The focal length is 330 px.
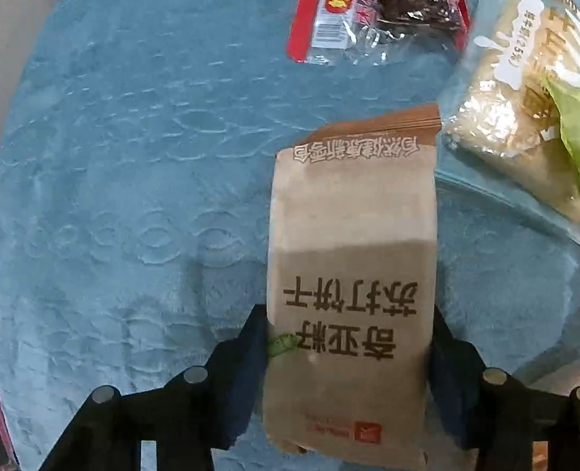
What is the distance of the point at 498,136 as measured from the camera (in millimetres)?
80

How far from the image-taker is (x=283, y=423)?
0.311 feet

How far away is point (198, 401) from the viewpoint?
72 mm

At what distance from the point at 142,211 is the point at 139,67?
68mm

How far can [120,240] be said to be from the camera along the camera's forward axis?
0.113m

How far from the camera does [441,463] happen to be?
0.087 metres

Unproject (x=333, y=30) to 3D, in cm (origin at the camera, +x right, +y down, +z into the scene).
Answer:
(1.4, -7.9, 10.8)

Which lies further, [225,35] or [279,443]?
[225,35]

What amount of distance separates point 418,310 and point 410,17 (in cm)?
10.7

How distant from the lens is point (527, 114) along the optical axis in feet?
0.249

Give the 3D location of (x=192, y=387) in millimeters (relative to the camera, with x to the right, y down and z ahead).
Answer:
(-26, 38, 75)

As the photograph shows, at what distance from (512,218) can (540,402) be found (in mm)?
66

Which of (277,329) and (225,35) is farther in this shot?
(225,35)

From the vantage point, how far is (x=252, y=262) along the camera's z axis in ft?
0.347

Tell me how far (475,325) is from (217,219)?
3.71 inches

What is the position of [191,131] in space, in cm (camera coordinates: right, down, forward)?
(-3.8, -3.8, 11.5)

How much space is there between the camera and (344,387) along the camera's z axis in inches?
3.47

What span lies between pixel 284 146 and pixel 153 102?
0.061 meters

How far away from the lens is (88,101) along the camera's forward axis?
0.125 m

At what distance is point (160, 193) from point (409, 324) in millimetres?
94
